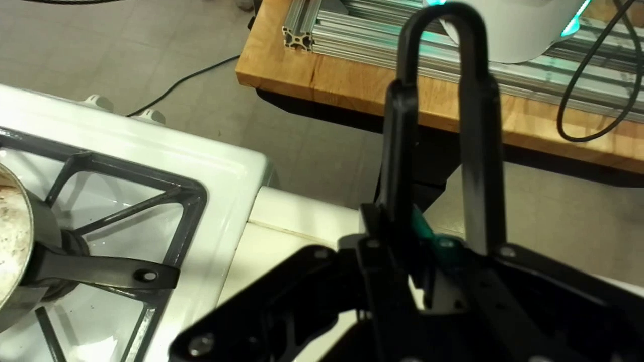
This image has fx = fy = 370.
Looking through the camera, the pot at [46, 226] is about 30.9 cm away.
The distance from the camera to the spot at pixel [143, 33] is 163.3 cm.
In this image, the depth of the spot at pixel [42, 169] is roughly 40.2 cm.
From the lens, the spot at pixel [425, 329] is about 8.1 cm away.
The spot at pixel [68, 275] sits 27.8 cm from the camera.
